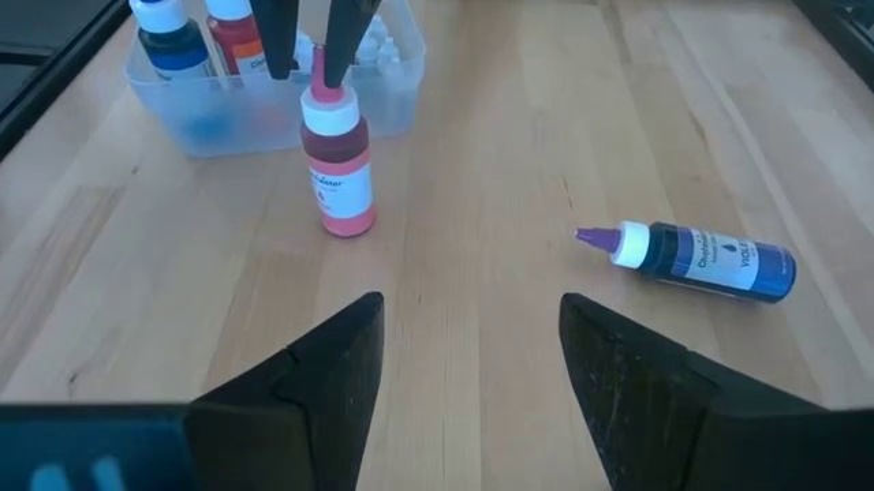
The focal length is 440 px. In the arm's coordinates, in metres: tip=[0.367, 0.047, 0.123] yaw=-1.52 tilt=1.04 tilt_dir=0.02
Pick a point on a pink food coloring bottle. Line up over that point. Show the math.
Pink food coloring bottle: at (335, 137)
Where the gripper would land: (445, 455)
Error right in the picture ≈ -0.059 m
Error up in the picture ≈ 0.126 m
Picture right, in the arm's axes = (cos(yaw), sin(yaw)) = (cos(-1.52), sin(-1.52)) = (0.051, -0.999)
Picture up, in the arm's axes = (-sin(yaw), cos(yaw)) = (0.999, 0.051)
Move = error right × picture right + error up × picture up = -0.059 × (0.051, -0.999) + 0.126 × (0.999, 0.051) = (0.123, 0.065) m
Target = tip + move = (0.367, 0.047) + (0.123, 0.065) = (0.490, 0.112) m
Distance to move = √(0.123² + 0.065²) = 0.139 m
Lined up before the move (within 0.02 m)? 0.139 ≥ 0.02, so no
